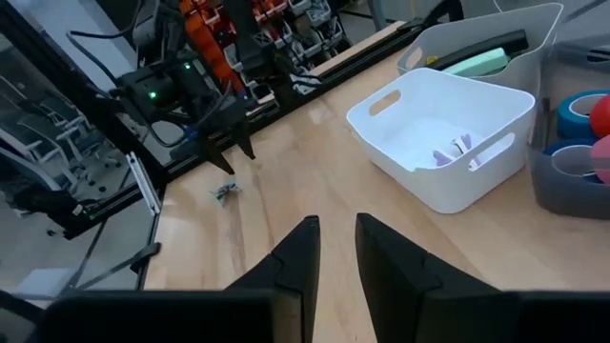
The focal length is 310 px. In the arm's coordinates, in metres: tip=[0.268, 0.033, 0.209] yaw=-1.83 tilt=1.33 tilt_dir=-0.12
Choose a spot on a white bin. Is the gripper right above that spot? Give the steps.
White bin: pixel (450, 106)
Spot straight below the gripper: below the image
Offset right in the image ≈ 0.120 m
Offset up in the image ≈ 0.330 m
Image right, in the arm's axes = (cos(yaw), sin(yaw)) = (cos(-1.83), sin(-1.83)) = (-0.256, -0.967)
Image up, in the arm's axes = (-sin(yaw), cos(yaw)) = (0.967, -0.256)
Move = offset right · image right + offset up · image up = 0.120 · (-0.256, -0.967) + 0.330 · (0.967, -0.256) = (0.288, -0.201) m
Goal = tip + move = (0.268, 0.033) + (0.288, -0.201) = (0.556, -0.168) m
Distance to move = √(0.288² + (-0.201)²) = 0.351 m
Lined up (within 0.02 m)? 0.351 ≥ 0.02, so no
